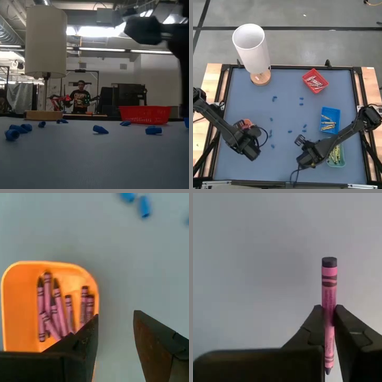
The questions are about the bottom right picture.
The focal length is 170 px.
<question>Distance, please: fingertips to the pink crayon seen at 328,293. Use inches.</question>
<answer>0.8in</answer>
